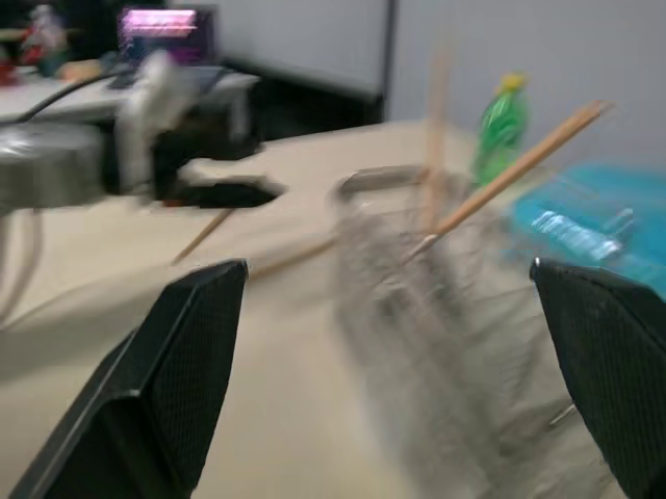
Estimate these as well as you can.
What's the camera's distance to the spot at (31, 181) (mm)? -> About 274 mm.
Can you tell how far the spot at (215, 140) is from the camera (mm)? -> Depth: 321 mm.
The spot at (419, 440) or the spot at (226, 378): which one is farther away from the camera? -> The spot at (419, 440) is more distant.
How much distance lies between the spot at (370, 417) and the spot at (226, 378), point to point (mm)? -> My estimate is 236 mm.
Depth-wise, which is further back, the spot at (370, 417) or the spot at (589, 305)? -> Probably the spot at (370, 417).
